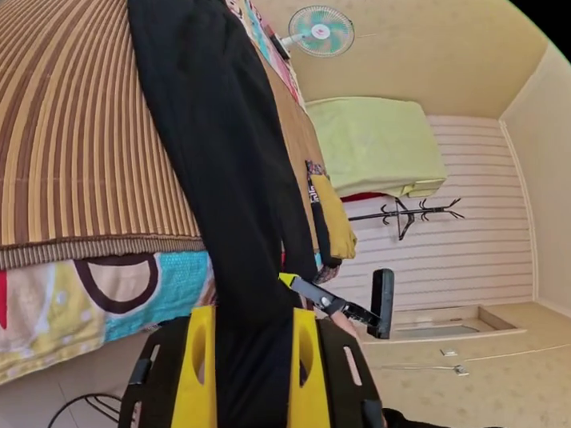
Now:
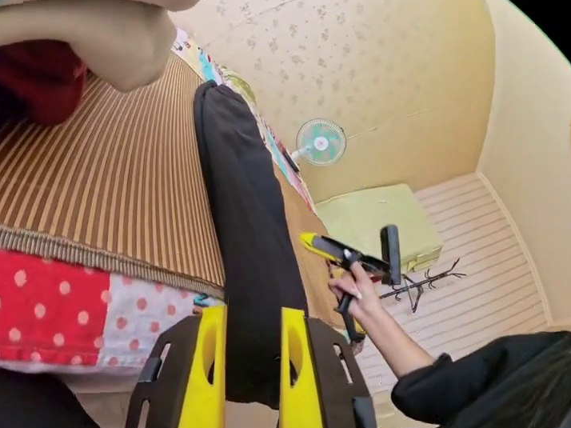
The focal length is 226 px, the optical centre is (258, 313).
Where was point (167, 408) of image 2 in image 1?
on the gripper
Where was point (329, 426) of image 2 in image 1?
on the gripper
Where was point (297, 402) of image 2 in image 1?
moved
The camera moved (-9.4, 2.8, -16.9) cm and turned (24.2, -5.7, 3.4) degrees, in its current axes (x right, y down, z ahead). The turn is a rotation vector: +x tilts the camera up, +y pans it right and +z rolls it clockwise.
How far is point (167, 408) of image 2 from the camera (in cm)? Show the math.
Same point in image 1: it moves with the camera, so can't triangulate
Estimated depth ~ 6.9 cm
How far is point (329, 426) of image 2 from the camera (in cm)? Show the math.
Same point in image 1: it moves with the camera, so can't triangulate
Estimated depth ~ 6.6 cm
